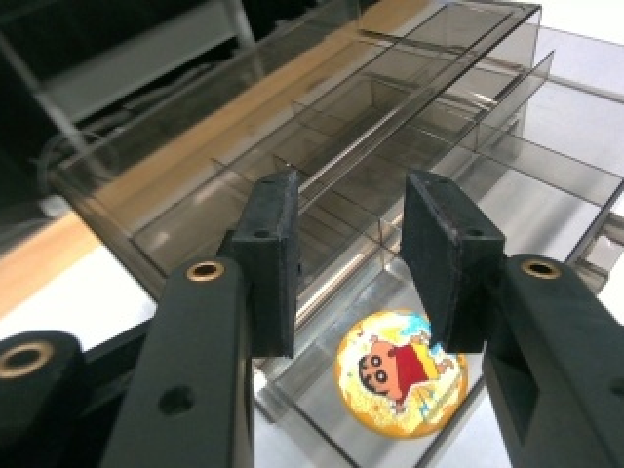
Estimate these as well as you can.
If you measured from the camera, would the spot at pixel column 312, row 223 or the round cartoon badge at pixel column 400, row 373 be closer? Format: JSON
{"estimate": "round cartoon badge at pixel column 400, row 373"}
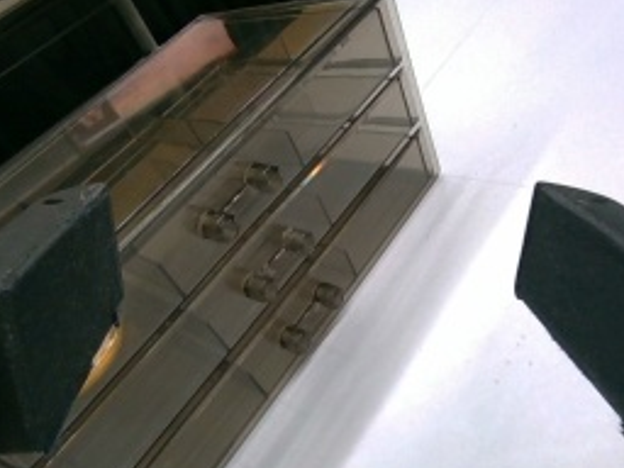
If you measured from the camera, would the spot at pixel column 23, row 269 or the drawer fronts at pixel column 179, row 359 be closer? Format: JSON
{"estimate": "spot at pixel column 23, row 269"}
